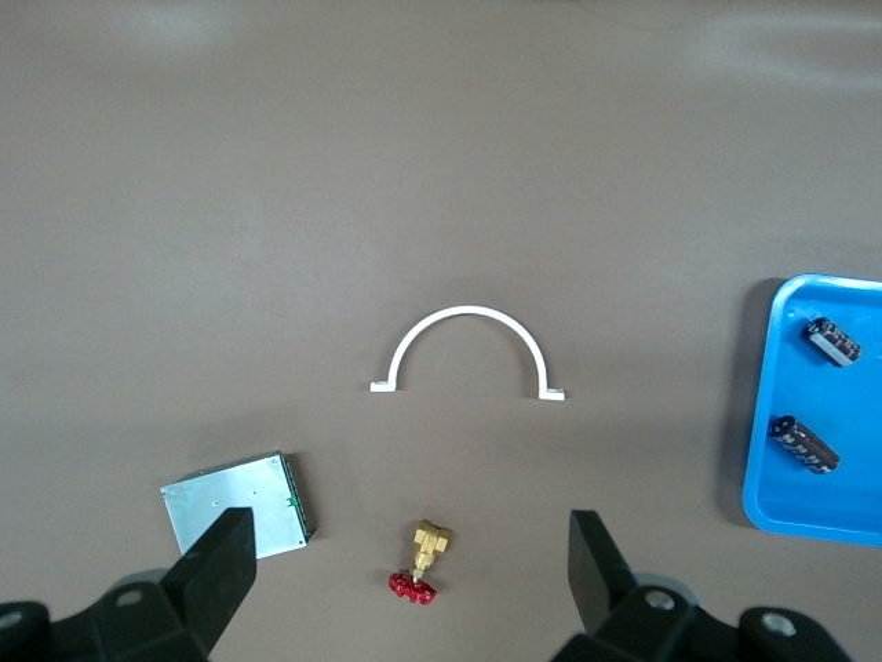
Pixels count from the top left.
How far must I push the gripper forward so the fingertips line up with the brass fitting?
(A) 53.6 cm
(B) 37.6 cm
B

